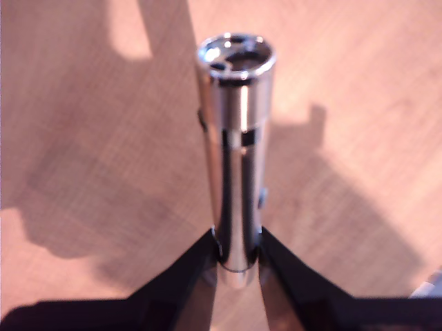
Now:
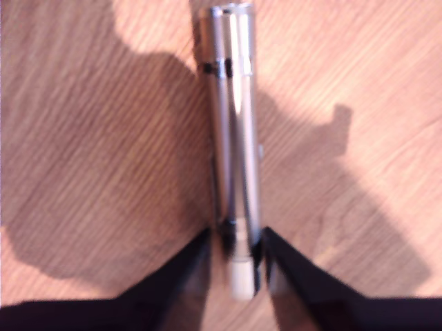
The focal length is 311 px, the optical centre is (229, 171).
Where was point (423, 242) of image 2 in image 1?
[399, 222]
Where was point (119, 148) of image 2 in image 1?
[100, 139]
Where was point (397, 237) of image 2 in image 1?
[373, 218]
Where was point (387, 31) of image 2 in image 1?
[339, 22]
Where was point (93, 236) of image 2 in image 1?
[82, 222]
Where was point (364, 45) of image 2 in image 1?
[319, 36]
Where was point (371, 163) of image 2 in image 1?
[339, 146]
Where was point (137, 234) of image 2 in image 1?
[123, 220]
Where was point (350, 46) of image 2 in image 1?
[306, 38]
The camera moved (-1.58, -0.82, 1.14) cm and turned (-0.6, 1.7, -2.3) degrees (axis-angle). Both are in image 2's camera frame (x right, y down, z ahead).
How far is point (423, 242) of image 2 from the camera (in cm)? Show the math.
Match in image 1: (399, 222)
Lens distortion: small
With the camera's turn undone = (399, 222) rotated by (0.6, -1.7, 2.3) degrees = (385, 224)
Shift in x = 385 - 423 = -38 px
Pixels from centre = 385 - 229 = 156 px
Depth = (focal length * move right - pixels from centre * move ahead) / shift = (311 * (-1.58) - 156 * 1.14) / (-38) = (-491.38 - 177.84) / (-38) = -669.22 / (-38) = 17.6 cm
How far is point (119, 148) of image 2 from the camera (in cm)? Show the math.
Match in image 1: (100, 139)
Lens distortion: small
With the camera's turn undone = (100, 139) rotated by (0.6, -1.7, 2.3) degrees = (90, 130)
Shift in x = 90 - 119 = -29 px
Pixels from centre = 90 - 229 = -139 px
Depth = (focal length * move right - pixels from centre * move ahead) / shift = (311 * (-1.58) - (-139) * 1.14) / (-29) = (-491.38 - (-158.46)) / (-29) = -332.92 / (-29) = 11.5 cm
